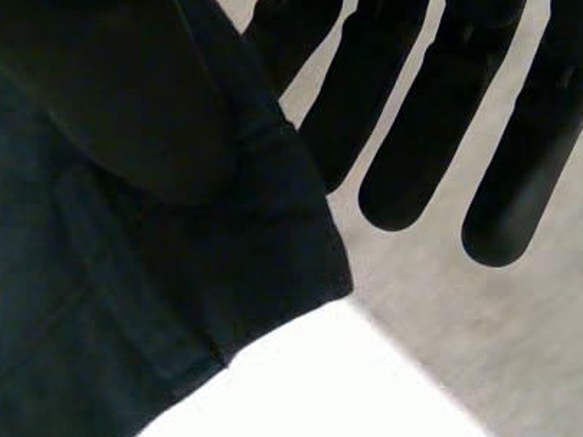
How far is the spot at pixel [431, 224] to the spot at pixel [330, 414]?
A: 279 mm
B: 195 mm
A

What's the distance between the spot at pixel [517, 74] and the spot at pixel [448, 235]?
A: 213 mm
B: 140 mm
A

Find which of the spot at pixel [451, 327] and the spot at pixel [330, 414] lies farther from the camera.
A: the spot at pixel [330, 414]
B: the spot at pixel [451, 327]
B

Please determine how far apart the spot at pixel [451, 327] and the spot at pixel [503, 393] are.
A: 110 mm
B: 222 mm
A

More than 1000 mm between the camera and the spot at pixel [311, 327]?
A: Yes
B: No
B

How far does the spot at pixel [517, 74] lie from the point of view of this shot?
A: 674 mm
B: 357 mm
A

